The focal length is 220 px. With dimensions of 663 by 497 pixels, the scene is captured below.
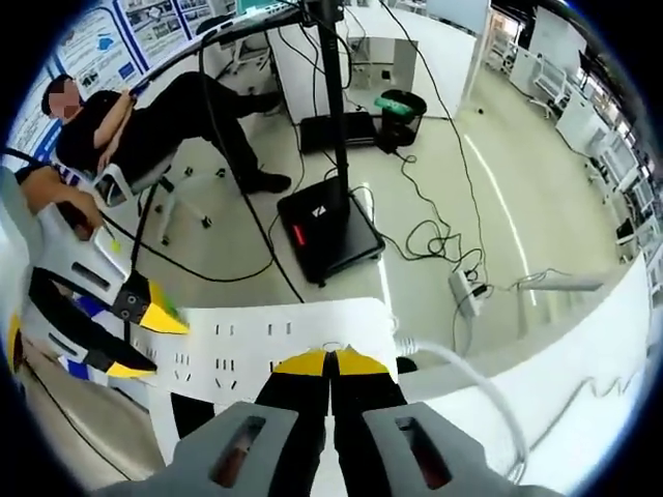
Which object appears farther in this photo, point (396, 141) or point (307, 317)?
point (396, 141)

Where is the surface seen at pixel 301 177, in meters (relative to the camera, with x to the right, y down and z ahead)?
(-0.159, -0.408, 1.150)

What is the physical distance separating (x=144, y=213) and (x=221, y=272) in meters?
1.00

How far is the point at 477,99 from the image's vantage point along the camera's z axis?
4.580 ft

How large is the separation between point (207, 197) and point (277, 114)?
0.85 m

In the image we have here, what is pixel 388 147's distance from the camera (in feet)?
3.77

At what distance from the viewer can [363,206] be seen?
1.04 meters

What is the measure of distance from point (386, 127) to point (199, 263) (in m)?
1.29

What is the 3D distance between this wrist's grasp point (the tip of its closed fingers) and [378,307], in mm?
28

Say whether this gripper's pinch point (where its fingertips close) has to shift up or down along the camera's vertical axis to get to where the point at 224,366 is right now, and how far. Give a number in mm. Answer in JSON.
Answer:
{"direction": "down", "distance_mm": 22}

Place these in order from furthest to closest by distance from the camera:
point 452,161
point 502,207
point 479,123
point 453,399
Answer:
1. point 479,123
2. point 452,161
3. point 502,207
4. point 453,399

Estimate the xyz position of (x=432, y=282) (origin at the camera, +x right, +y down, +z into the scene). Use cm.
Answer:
(43.8, 13.2, 86.5)

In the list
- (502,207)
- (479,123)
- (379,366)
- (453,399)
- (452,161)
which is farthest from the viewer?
(479,123)

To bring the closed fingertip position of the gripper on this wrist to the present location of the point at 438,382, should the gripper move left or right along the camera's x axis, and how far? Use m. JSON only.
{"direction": "right", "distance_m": 0.067}

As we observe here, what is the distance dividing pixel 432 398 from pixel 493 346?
0.96 m

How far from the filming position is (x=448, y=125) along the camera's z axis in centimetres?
123.7

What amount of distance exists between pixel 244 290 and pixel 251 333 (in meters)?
0.90

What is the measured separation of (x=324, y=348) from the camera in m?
0.12

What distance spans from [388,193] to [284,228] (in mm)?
552

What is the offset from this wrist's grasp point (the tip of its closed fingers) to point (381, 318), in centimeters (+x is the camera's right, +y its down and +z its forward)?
(2.0, -1.5, -0.2)

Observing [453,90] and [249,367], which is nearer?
[249,367]

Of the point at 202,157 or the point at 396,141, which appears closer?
the point at 396,141

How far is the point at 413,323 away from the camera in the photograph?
809 millimetres

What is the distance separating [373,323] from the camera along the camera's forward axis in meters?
0.12

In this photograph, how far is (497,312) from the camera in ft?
2.52

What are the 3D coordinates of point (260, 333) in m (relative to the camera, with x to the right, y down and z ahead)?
(-0.045, 0.053, 0.129)

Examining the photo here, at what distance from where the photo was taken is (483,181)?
1035mm
